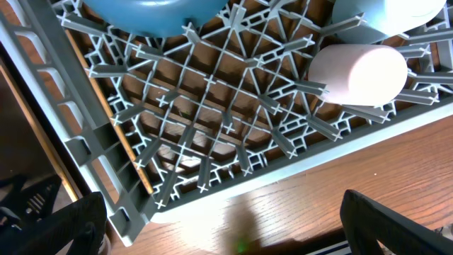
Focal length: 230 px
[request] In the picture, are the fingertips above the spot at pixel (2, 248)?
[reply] Yes.
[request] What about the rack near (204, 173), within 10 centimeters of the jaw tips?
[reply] No.
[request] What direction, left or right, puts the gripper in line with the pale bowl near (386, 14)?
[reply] Right.
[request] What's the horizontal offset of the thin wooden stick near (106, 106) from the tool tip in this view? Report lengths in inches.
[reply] Left 6.2 inches.
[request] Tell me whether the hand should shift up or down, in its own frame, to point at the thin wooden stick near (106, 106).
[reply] Down.
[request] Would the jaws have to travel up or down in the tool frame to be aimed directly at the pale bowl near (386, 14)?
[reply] Up.
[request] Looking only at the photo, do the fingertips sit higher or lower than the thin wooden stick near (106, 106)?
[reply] Lower.
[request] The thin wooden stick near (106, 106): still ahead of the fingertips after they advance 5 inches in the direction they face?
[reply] Yes.
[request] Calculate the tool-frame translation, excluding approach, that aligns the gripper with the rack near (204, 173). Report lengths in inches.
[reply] Left 1.0 inches; down 4.1 inches.
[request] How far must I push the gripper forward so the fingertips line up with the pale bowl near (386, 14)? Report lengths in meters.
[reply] About 0.166 meters.
